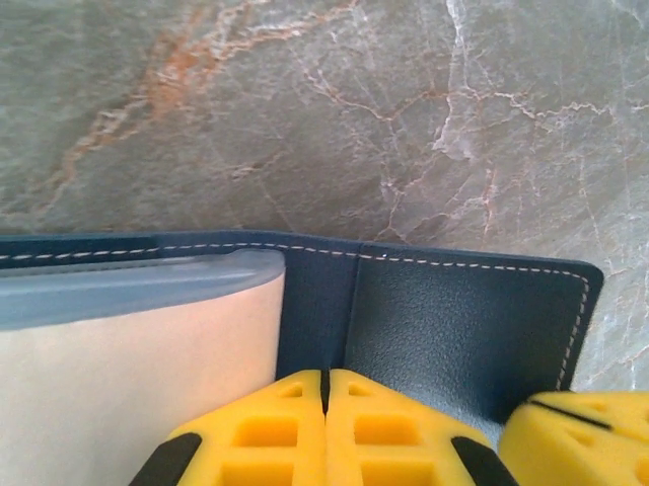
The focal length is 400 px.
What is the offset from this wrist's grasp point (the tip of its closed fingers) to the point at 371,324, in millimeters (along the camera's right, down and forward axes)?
(11, -16, 0)

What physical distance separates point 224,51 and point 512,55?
0.238 ft

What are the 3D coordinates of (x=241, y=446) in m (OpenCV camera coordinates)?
(-0.013, 0.034, 0.067)

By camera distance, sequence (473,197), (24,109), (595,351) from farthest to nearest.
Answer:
(595,351), (473,197), (24,109)

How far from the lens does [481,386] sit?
0.100 m

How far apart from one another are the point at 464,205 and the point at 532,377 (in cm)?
4.8

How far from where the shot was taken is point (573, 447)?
0.076 meters

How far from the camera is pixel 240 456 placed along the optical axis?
0.189ft

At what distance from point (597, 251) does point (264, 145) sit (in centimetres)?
13.0

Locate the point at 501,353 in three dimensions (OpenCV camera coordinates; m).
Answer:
(0.045, 0.027, 0.097)

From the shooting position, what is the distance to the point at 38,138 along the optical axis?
0.067m

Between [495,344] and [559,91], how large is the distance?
0.073 m

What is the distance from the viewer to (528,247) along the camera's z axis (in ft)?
0.419

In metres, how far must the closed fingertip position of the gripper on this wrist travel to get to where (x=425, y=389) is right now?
0.026

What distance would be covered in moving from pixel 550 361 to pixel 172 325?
0.089 meters

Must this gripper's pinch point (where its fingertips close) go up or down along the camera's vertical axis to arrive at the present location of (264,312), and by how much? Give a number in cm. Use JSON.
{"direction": "up", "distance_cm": 2.1}

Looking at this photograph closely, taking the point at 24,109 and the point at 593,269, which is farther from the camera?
the point at 593,269

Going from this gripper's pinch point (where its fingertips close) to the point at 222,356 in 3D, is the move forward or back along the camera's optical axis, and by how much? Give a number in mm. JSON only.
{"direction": "back", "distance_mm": 22}

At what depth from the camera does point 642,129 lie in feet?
0.428

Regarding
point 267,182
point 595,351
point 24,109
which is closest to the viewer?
point 24,109

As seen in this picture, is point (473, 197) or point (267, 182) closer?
point (267, 182)

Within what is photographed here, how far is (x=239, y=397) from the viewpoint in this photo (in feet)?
0.249

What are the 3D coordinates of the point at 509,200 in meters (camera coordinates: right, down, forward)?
(0.056, -0.013, 0.117)

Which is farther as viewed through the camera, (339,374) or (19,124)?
(339,374)

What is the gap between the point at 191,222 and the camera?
82mm

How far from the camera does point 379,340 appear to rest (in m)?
0.095
